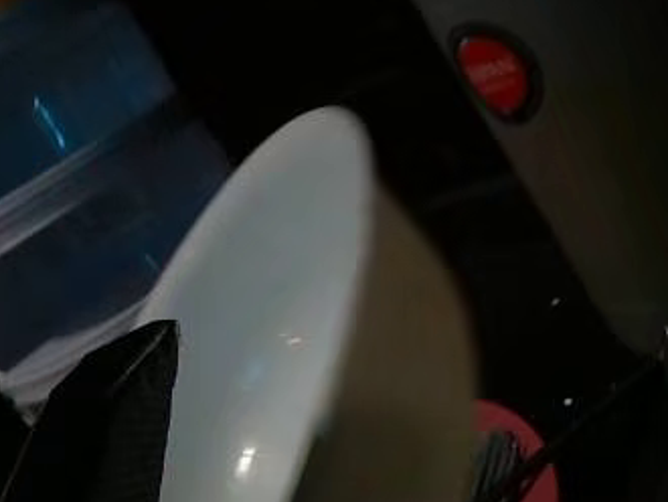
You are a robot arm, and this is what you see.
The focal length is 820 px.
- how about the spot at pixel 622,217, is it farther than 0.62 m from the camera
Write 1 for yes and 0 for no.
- 0
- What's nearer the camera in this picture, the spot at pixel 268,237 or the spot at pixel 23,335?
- The spot at pixel 268,237
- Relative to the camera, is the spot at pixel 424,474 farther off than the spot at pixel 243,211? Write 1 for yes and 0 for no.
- 0
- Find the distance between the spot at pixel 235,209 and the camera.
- Around 0.26 m
